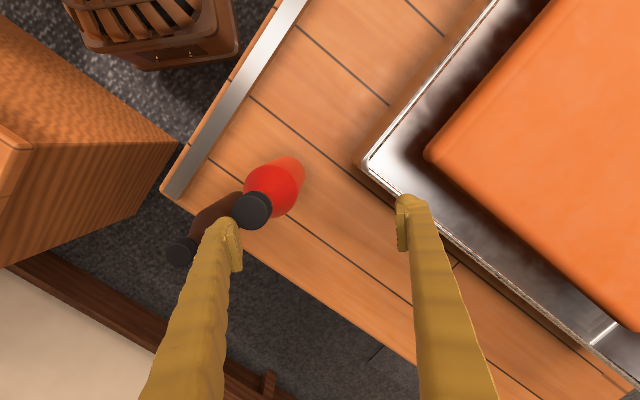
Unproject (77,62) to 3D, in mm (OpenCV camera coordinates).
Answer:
(-1220, -692, 1256)

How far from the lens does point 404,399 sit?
1759 mm

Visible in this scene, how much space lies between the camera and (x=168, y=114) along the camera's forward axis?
51.69 inches

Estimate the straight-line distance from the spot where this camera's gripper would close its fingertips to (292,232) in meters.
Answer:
0.285

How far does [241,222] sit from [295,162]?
0.704ft

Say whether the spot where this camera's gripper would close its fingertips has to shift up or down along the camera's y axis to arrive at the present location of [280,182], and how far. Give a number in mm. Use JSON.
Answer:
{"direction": "up", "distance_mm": 44}

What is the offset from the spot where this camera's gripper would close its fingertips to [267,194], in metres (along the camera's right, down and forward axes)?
(-0.052, -0.030, 0.027)

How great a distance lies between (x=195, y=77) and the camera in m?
1.270

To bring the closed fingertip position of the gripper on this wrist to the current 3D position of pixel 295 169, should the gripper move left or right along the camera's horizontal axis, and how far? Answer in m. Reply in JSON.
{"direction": "left", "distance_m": 0.034}

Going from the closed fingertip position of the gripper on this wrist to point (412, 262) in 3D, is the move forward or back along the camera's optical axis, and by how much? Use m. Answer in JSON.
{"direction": "back", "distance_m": 0.107}

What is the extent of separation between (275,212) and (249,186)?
41 mm

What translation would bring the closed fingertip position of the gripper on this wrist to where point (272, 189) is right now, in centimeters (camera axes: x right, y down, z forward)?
(-5.0, -3.5, 4.1)

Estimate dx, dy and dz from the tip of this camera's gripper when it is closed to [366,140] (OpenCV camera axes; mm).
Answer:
(80, -123, 186)

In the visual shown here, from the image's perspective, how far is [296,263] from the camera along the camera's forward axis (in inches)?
20.69

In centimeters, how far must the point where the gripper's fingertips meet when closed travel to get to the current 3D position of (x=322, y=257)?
30.5

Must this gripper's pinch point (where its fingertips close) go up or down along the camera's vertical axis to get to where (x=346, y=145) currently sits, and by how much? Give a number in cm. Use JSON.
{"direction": "up", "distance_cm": 12.6}

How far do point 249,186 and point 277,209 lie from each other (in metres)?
0.041

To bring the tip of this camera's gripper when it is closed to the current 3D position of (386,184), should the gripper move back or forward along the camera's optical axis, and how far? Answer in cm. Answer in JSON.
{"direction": "forward", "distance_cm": 12.1}

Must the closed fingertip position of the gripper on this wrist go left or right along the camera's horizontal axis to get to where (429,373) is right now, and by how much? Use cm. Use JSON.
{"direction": "right", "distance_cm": 3.2}

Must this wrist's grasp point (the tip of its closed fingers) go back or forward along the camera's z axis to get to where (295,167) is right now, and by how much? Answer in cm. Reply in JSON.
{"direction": "forward", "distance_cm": 15.2}
